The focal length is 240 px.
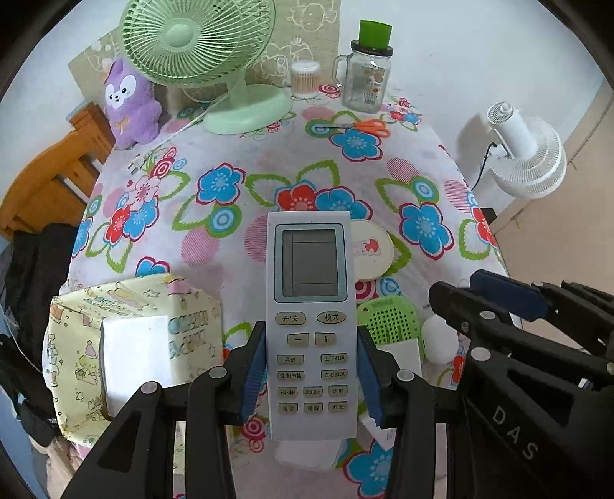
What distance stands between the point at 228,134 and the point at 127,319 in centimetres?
32.8

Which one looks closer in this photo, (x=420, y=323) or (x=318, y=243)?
(x=318, y=243)

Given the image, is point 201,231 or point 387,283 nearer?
point 387,283

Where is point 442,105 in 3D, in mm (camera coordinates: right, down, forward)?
(375, -458, 467)

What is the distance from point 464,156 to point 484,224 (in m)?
0.60

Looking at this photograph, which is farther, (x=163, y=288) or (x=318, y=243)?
(x=163, y=288)

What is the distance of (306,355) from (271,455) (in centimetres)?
17.3

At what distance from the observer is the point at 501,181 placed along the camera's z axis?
1.541ft

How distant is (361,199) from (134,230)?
0.33 m

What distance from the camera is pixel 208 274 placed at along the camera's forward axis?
9.93 inches

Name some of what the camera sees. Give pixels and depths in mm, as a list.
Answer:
- yellow cartoon-printed paper box [127, 346]: 212 mm
- grey screen [310, 263]: 114 mm
- flower-printed tablecloth [269, 161]: 314 mm

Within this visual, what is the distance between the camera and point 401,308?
23.1cm

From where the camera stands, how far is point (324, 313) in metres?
0.11

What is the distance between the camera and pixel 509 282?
9.5cm

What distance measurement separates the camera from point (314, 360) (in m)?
0.10

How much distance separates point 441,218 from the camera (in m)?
0.28

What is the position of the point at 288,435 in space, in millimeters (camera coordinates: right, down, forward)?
(-10, 83, 95)

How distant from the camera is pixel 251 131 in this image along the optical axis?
1.125 ft
